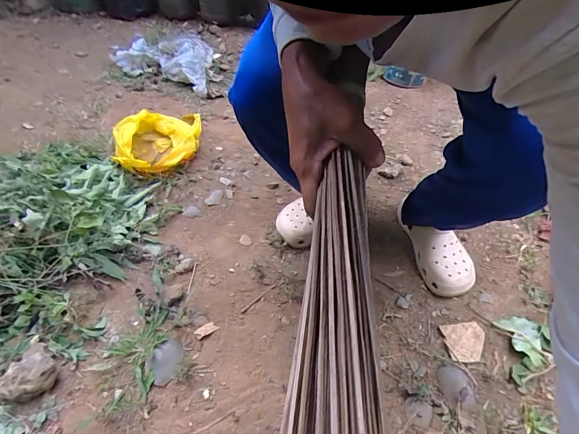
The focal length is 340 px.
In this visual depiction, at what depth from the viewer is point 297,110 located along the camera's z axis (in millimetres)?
291

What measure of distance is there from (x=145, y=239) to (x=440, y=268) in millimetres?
579

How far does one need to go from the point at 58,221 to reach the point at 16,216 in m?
0.059

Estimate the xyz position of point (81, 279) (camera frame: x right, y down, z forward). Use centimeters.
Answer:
(-36.9, 11.0, 59.7)

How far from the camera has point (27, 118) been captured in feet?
3.013

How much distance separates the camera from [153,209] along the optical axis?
722 mm

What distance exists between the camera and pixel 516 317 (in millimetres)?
609

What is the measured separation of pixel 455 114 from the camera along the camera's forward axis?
1080mm

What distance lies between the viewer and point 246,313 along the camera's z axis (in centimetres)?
58.6

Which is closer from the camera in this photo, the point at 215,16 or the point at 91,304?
the point at 91,304

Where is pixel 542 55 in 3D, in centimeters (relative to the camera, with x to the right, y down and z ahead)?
(11.3, -7.2, 15.1)

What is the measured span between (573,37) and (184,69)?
1087 mm

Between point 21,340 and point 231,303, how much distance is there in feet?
1.068

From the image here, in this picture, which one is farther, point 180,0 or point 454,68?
point 180,0

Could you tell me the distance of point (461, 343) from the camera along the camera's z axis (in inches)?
22.33

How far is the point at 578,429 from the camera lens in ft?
0.675

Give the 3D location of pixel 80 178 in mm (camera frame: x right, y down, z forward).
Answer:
(-446, -82, 716)

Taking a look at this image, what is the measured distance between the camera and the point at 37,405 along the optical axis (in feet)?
1.532

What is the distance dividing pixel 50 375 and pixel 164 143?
56.6 centimetres

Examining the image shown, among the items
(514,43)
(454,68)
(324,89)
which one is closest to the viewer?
(514,43)

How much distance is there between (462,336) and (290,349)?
29.5 cm

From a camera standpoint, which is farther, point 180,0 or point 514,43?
point 180,0

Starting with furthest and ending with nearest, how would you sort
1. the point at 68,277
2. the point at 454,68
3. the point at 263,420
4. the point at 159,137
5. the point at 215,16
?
the point at 215,16
the point at 159,137
the point at 68,277
the point at 263,420
the point at 454,68
